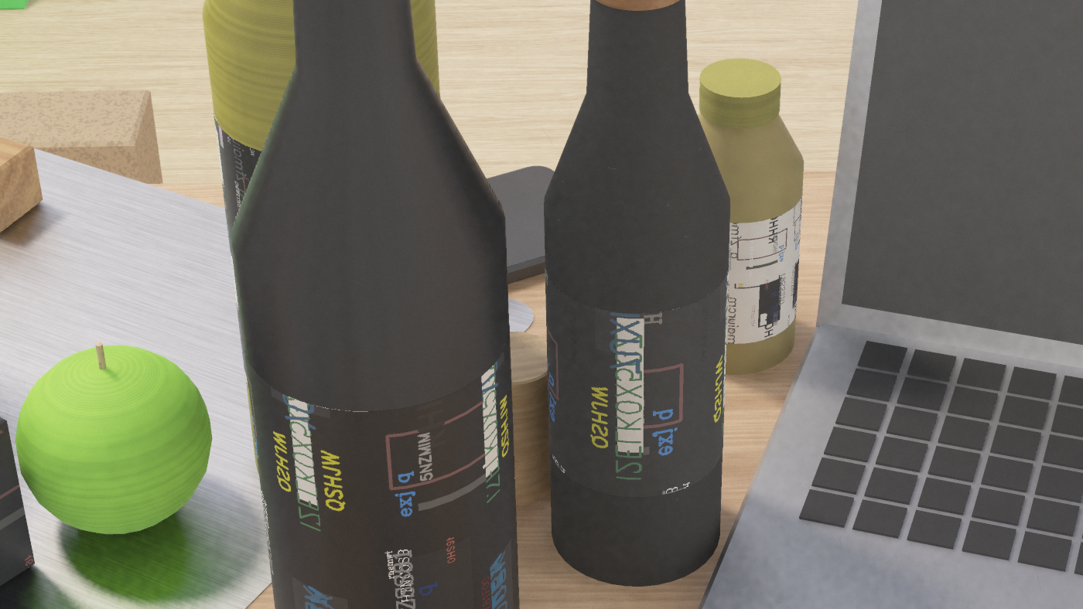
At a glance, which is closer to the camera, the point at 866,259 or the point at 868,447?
the point at 868,447

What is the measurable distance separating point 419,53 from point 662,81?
88mm

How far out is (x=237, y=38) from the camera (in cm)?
70.8

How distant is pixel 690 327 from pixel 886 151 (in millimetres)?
176

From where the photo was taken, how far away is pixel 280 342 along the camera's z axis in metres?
0.608

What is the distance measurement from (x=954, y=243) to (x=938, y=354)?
0.142 feet

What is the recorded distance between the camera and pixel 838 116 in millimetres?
2695

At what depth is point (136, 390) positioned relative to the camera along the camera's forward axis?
77.1cm

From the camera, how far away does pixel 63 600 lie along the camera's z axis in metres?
0.773

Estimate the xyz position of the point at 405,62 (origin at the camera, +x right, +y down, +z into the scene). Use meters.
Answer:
(-0.035, -0.063, 0.584)

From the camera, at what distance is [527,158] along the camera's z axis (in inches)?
103.46

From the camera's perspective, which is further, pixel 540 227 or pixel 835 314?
pixel 540 227

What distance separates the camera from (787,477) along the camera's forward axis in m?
0.802

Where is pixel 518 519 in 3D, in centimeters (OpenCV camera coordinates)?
(-0.8, 7.7, 80.4)

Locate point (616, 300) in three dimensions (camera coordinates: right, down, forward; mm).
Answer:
(24, -1, 707)

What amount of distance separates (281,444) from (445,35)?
2288mm

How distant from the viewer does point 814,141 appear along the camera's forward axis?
2.646 metres

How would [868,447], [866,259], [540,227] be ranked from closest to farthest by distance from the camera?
[868,447] < [866,259] < [540,227]

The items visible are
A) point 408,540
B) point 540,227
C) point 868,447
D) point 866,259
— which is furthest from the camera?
point 540,227

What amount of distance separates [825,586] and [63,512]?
10.36 inches

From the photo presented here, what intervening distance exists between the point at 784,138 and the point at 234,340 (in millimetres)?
236

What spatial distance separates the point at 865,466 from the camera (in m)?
0.805
